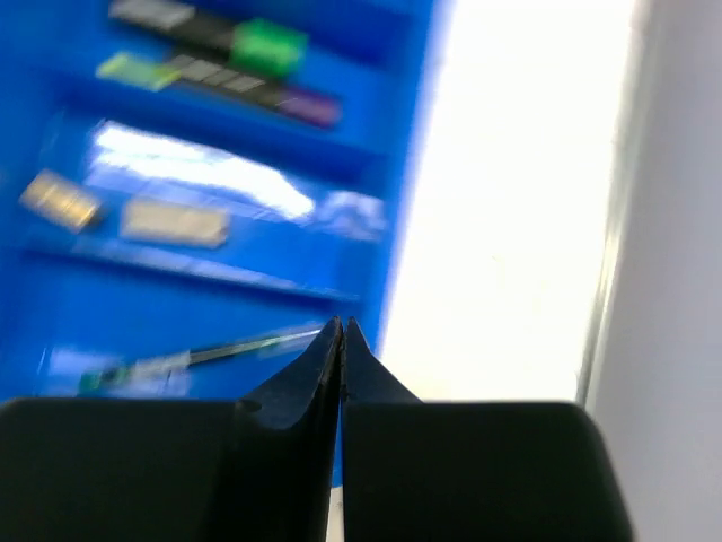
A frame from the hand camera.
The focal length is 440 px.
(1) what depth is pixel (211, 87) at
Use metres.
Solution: 0.25 m
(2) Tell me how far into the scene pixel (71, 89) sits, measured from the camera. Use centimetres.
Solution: 23 cm
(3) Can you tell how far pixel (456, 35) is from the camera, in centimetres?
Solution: 32 cm
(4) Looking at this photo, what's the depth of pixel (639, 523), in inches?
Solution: 14 in
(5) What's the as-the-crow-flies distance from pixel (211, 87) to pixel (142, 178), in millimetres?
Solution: 67 mm
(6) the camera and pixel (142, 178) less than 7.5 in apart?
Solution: no
